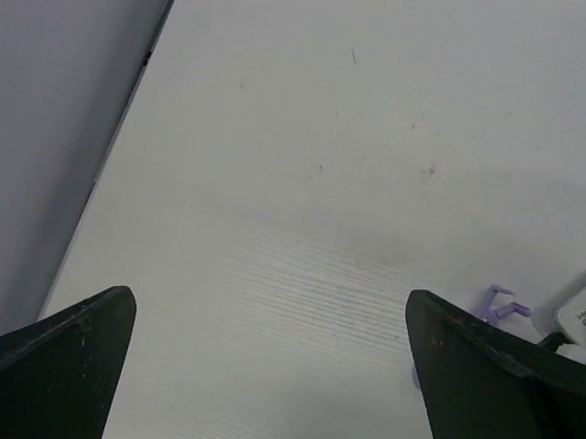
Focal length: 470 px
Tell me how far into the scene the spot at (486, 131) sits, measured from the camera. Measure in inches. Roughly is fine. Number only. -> 16
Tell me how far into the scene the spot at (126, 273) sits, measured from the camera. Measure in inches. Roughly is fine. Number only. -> 16
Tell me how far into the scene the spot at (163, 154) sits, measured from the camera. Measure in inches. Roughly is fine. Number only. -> 17
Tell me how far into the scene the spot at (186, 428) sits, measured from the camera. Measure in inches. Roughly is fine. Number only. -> 14
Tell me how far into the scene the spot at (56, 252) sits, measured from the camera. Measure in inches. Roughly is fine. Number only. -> 17
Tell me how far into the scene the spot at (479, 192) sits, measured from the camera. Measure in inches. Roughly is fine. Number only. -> 15
